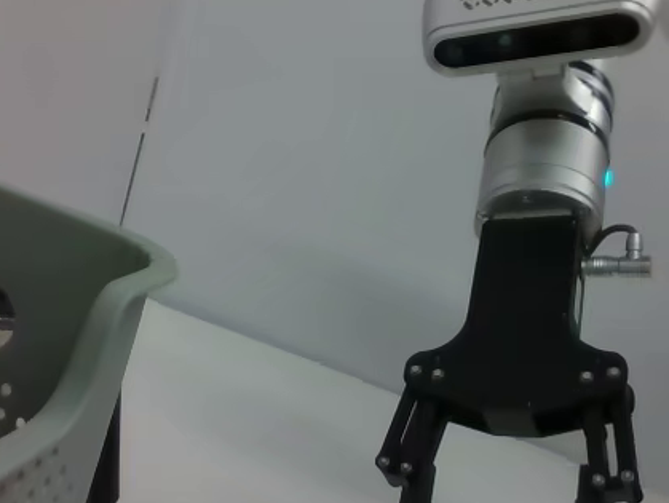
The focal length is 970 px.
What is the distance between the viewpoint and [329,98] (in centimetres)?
86.3

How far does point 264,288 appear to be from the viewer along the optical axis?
908mm

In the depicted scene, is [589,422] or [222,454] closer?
[589,422]

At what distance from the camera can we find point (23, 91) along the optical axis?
91.4 cm

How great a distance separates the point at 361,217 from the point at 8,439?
25.04 inches

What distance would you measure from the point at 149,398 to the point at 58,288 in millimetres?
351

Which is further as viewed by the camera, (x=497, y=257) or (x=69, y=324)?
(x=497, y=257)

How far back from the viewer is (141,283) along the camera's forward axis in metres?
0.294

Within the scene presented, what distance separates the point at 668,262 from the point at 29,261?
1.903 ft

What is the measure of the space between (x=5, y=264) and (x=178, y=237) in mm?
560

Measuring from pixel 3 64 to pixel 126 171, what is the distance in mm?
144

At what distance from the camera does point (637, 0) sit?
0.408 metres

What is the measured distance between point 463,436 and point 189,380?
9.37 inches

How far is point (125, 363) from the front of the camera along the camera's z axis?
0.324 metres

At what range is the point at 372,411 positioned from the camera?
0.814 m

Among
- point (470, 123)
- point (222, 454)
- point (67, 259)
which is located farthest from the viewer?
point (470, 123)

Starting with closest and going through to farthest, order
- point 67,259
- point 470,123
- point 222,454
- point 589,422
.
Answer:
1. point 67,259
2. point 589,422
3. point 222,454
4. point 470,123

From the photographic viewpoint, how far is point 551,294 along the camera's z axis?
44.2cm

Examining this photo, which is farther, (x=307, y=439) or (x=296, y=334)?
(x=296, y=334)

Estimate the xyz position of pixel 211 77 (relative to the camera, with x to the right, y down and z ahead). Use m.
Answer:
(-0.112, -0.158, 0.892)

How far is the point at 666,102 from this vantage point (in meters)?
0.784

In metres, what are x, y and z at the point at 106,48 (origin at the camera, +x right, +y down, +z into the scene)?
(-0.208, -0.185, 0.896)

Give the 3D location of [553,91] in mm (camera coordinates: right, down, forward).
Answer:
(110, -81, 504)
